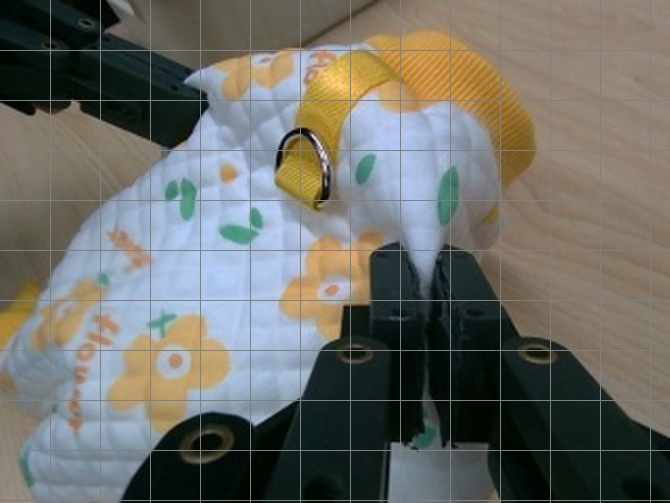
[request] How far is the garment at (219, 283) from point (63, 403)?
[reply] Roughly 1.6 inches.
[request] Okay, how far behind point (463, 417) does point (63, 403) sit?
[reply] Roughly 1.1 inches.
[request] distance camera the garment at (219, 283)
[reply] Roughly 4.2 inches.
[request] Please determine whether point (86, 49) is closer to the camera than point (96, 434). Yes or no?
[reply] No.
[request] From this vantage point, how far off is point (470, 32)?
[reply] Roughly 11.8 inches.
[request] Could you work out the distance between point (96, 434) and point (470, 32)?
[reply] Roughly 12.2 inches.
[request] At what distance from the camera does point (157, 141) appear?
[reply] Roughly 6.5 inches.
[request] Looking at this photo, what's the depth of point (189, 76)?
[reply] Roughly 6.4 inches.
